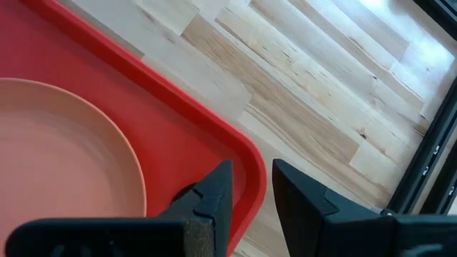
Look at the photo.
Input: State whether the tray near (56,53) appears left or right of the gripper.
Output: left
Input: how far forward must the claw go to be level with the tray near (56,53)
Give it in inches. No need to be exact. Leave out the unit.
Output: 7
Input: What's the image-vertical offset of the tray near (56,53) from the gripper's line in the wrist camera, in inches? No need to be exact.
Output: 2 up
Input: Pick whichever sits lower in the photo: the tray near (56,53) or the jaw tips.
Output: the jaw tips
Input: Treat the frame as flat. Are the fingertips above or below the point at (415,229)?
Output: above
